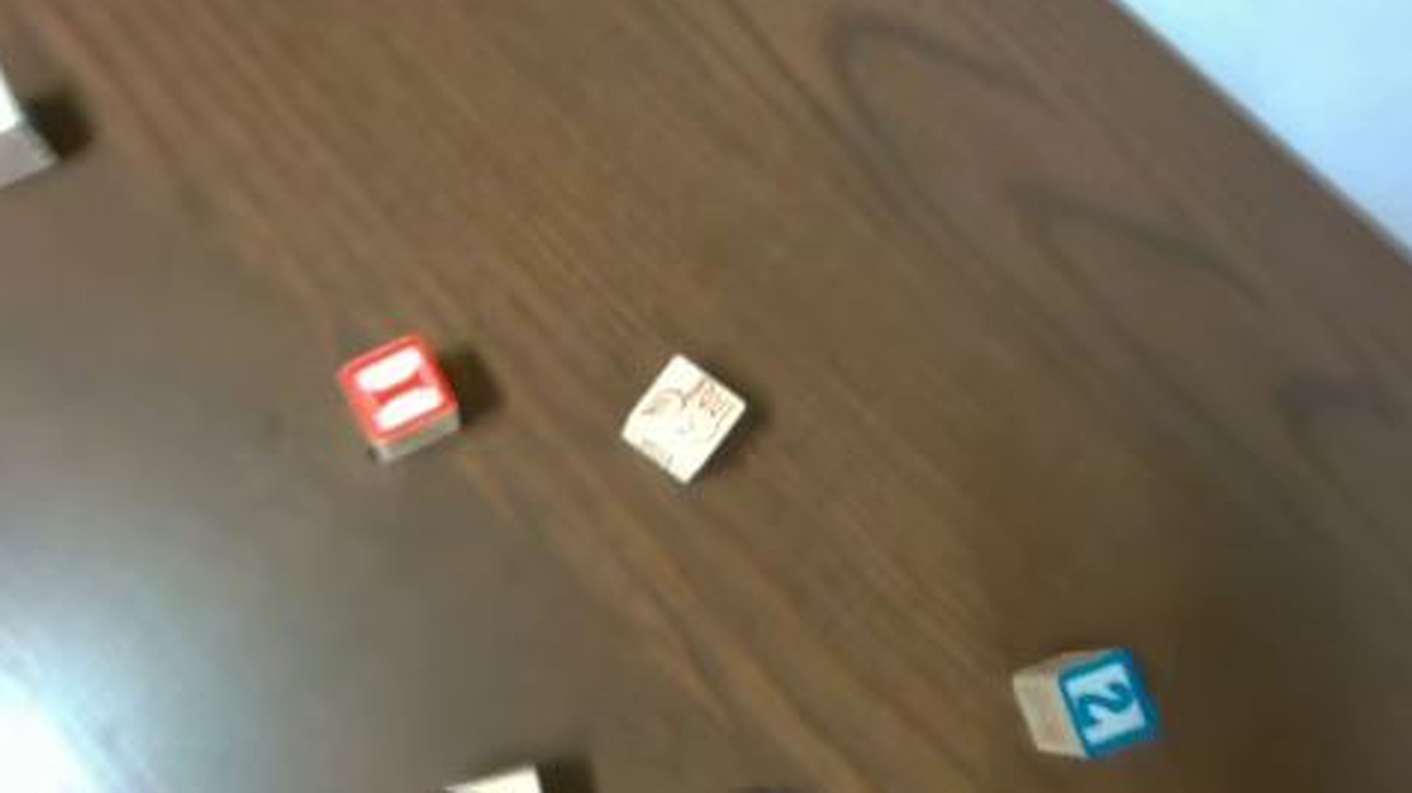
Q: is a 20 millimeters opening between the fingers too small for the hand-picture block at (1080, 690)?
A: Yes.
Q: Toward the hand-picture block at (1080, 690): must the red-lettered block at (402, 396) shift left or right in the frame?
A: Right.
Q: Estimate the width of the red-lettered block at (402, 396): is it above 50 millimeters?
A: No.
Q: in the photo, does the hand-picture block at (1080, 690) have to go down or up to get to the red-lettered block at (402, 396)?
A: Up.
